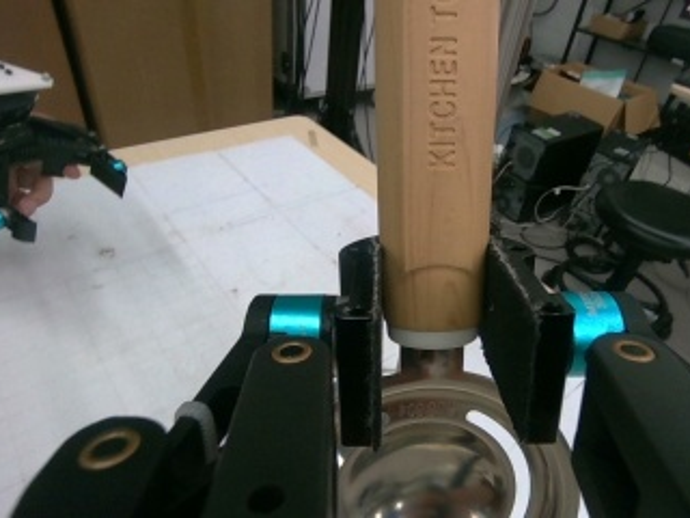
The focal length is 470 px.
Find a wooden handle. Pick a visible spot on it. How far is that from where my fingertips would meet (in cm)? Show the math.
Where the fingertips would meet: pixel (420, 285), depth: about 11.2 cm
Wooden handle: pixel (436, 39), depth: about 8.5 cm
Forward = object depth - fingertip depth = 8.5 - 11.2 = -2.7 cm
Right of the fingertips: about 0.1 cm
Down from the fingertips: about -4.6 cm
Total distance = sqrt(forward^2 + right^2 + down^2) = sqrt((-2.7)^2 + 0.1^2 + (-4.6)^2) = 5.3 cm
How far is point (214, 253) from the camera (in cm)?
53.8
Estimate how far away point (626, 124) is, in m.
2.440
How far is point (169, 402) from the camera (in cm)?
38.8
